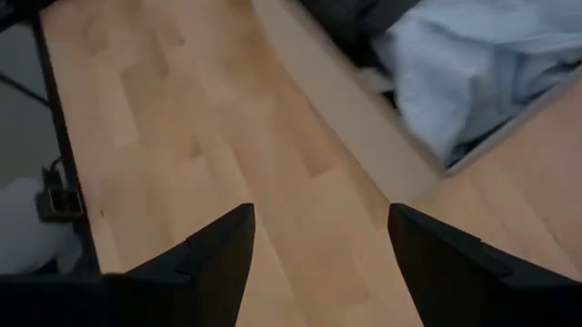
Report the depth value at point [237, 305]. [centimeters]
8.7

Report the depth value at point [472, 286]. [centimeters]
6.4

Report the depth value at point [229, 85]. [centimeters]
46.1

Report the depth value at point [337, 132]. [centimeters]
40.4

Report the depth value at point [96, 63]. [centimeters]
52.3

Report the depth value at point [69, 156]. [centimeters]
48.7

What's the depth of point [464, 149] in this frame, in centimeters?
37.5

